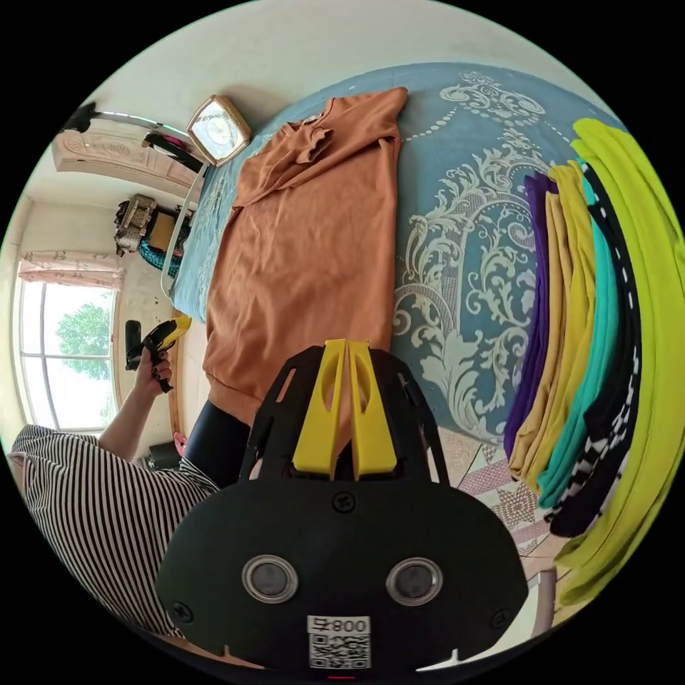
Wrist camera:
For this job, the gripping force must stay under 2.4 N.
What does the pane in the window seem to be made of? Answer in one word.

Glass

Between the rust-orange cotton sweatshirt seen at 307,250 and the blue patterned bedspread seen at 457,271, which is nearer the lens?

blue patterned bedspread

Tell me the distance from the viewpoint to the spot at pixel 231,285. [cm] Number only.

48.8

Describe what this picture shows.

A fisheye view past a black and yellow gripper shows an orange-brown long-sleeved top laid on a blue patterned bed, with a row of colourful folded clothes on the right and a person in a striped top holding another gripper on the left.

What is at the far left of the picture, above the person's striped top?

It is a window with a green tree visible outside.

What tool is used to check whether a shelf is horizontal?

A spirit level

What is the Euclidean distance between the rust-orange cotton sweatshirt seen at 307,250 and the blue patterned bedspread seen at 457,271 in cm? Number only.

25.7

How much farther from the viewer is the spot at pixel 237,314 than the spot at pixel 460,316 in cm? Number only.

22.5

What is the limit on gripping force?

2.4 N

